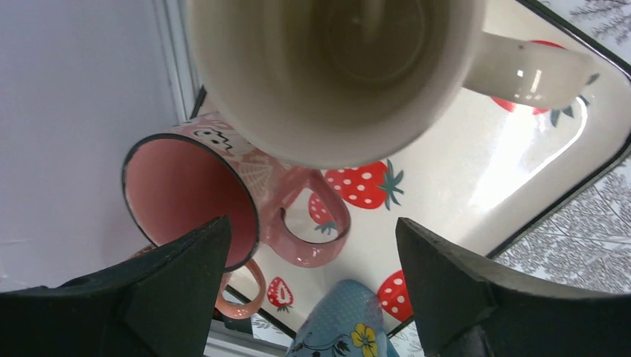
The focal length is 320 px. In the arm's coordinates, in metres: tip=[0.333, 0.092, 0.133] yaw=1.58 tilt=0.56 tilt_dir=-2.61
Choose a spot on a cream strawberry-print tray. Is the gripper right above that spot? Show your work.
Cream strawberry-print tray: at (504, 154)
Spot straight below the gripper: (358, 151)
Offset right in the picture ≈ 0.103 m
Offset up in the picture ≈ 0.007 m
Picture right, in the arm's axes = (cos(yaw), sin(yaw)) = (cos(1.58), sin(1.58)) = (-0.009, 1.000)
Picture up, in the arm's axes = (-sin(yaw), cos(yaw)) = (-1.000, -0.009)
Move = offset right × picture right + offset up × picture up = 0.103 × (-0.009, 1.000) + 0.007 × (-1.000, -0.009) = (-0.008, 0.103) m
Target = tip + move = (0.333, 0.092) + (-0.008, 0.103) = (0.325, 0.195) m
Length of the move = √((-0.008)² + 0.103²) = 0.103 m
Lined up (within 0.02 m)? 0.103 ≥ 0.02, so no
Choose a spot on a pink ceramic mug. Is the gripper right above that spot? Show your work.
Pink ceramic mug: at (200, 176)
Spot straight below the gripper: (358, 151)
Offset right in the picture ≈ -0.097 m
Offset up in the picture ≈ -0.008 m
Picture right, in the arm's axes = (cos(yaw), sin(yaw)) = (cos(1.58), sin(1.58)) = (-0.009, 1.000)
Picture up, in the arm's axes = (-sin(yaw), cos(yaw)) = (-1.000, -0.009)
Move = offset right × picture right + offset up × picture up = -0.097 × (-0.009, 1.000) + (-0.008) × (-1.000, -0.009) = (0.009, -0.097) m
Target = tip + move = (0.333, 0.092) + (0.009, -0.097) = (0.342, -0.005) m
Length of the move = √(0.009² + (-0.097)²) = 0.097 m
Lined up (within 0.02 m)? 0.097 ≥ 0.02, so no
